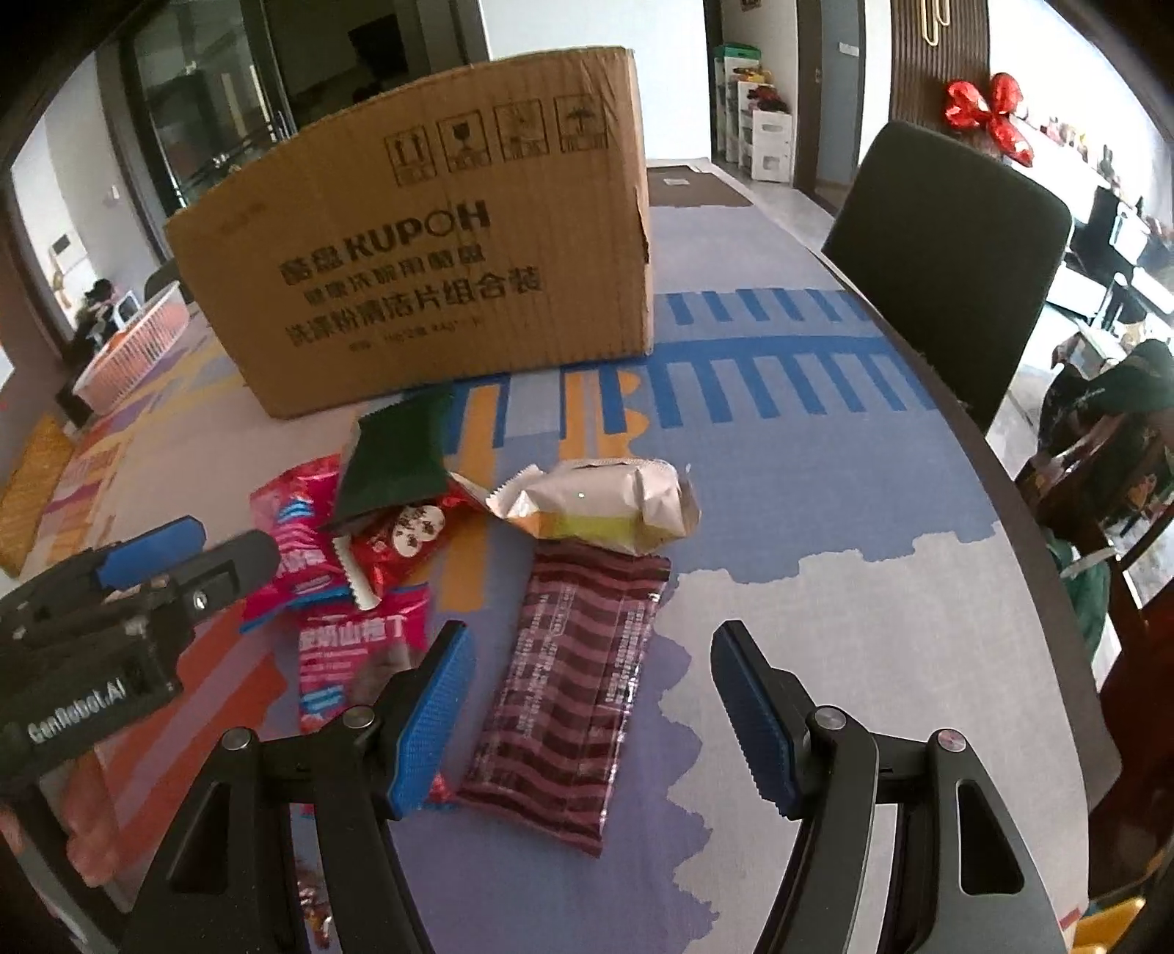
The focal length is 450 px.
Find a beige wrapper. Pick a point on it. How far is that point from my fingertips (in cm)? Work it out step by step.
Where the fingertips would meet: pixel (597, 630), depth ≈ 12.9 cm
Beige wrapper: pixel (625, 505), depth ≈ 13.4 cm
Forward = object depth - fingertip depth = 13.4 - 12.9 = 0.5 cm
Right of the fingertips ≈ 0.8 cm
Down from the fingertips ≈ -3.7 cm
Total distance = √(forward² + right² + down²) = √(0.5² + 0.8² + (-3.7)²) = 3.8 cm
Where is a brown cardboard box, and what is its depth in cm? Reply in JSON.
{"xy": [458, 223], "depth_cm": 14.8}
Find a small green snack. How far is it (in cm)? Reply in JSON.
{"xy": [393, 465], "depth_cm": 16.2}
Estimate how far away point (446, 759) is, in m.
0.12
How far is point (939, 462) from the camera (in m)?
0.16
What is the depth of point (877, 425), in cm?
17.9
